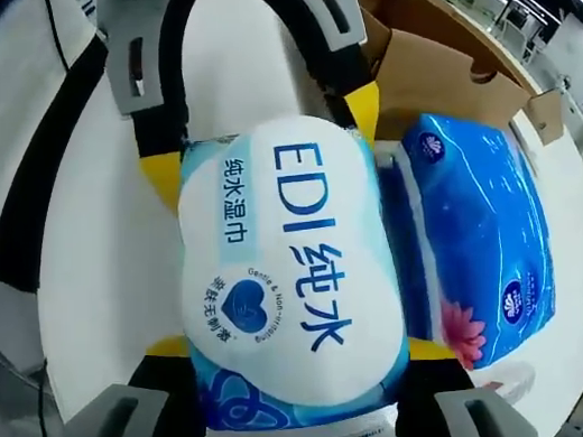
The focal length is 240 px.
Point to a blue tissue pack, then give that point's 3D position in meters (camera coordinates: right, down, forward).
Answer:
[490, 242], at (0.090, 0.009, 0.079)

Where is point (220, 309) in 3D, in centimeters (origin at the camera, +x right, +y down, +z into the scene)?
(-2.3, 2.9, 7.0)

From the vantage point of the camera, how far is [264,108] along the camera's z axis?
177 mm

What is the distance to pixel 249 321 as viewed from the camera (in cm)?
6.6

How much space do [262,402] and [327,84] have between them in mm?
133

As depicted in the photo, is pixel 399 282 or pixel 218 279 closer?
pixel 218 279

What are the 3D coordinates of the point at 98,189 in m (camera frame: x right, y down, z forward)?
(-0.159, -0.027, 0.146)

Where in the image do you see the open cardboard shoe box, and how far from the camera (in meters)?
[445, 66], 0.094 meters

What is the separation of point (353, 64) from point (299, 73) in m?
0.127

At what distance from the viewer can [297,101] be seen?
181 millimetres

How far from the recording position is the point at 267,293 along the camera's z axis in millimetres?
69

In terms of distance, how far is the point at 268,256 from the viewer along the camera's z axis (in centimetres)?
7.3

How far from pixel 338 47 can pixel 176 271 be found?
0.148 m

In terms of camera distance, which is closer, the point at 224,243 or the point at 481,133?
the point at 224,243

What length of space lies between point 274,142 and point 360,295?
64mm

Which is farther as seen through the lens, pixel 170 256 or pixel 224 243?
pixel 170 256

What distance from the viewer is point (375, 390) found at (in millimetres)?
60

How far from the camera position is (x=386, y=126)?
0.495 feet

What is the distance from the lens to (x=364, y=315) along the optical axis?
67 millimetres
